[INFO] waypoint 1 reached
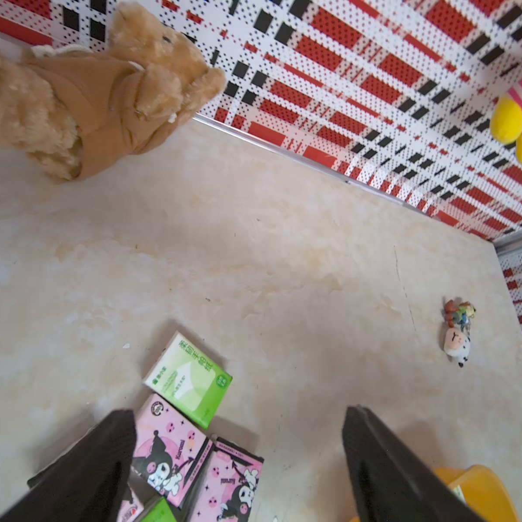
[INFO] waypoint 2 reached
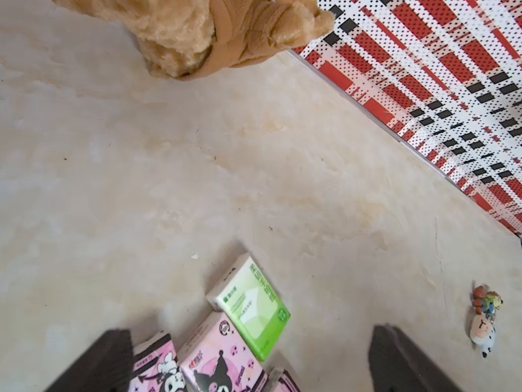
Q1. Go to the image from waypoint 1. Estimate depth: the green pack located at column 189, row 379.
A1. Approximately 28.2 cm.

